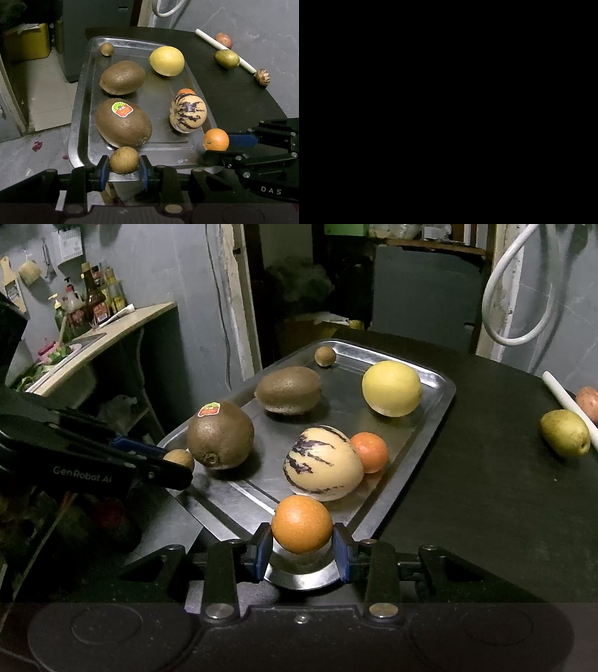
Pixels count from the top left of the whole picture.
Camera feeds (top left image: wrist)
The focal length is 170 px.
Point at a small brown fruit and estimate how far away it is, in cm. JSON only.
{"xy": [124, 159], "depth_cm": 15.5}
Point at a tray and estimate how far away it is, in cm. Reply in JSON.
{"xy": [86, 88], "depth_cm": 23.8}
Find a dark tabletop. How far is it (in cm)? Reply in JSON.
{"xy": [236, 97], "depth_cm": 31.9}
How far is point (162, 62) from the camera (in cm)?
27.2
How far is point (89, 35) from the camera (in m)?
0.368
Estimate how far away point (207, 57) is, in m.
0.406
